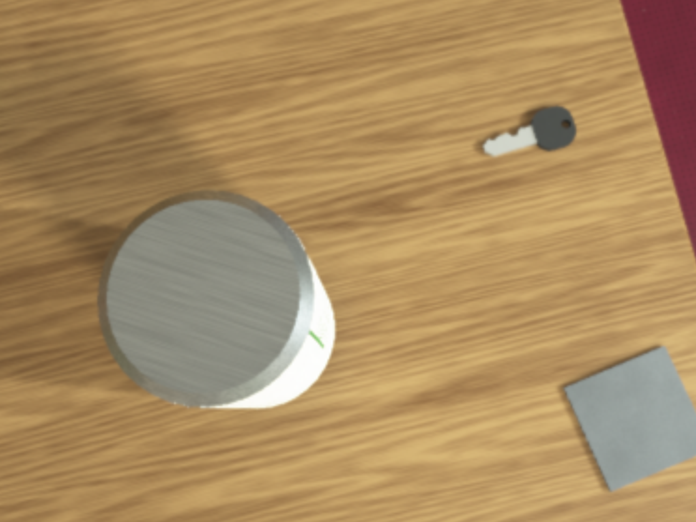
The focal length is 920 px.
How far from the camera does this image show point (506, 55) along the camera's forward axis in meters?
0.41

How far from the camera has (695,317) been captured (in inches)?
15.23

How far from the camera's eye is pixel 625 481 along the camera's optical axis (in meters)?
0.38

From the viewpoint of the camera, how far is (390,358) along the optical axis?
1.275 ft

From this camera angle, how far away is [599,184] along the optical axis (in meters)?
0.40

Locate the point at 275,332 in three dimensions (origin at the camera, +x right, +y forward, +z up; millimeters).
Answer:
(-21, 270, -21)

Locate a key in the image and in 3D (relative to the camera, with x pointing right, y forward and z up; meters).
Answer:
[537, 133], at (0.082, 0.398, 0.055)

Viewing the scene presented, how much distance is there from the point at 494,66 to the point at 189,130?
138 mm

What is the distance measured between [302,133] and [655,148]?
154 millimetres

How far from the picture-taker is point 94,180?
0.41 m

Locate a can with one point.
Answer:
(214, 304)

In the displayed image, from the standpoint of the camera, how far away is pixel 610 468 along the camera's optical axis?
14.80 inches

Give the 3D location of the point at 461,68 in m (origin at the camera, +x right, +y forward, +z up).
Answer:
(0.050, 0.408, 0.085)

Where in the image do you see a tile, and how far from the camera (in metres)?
[637, 418], 0.379 metres

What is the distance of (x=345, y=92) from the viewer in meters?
0.41
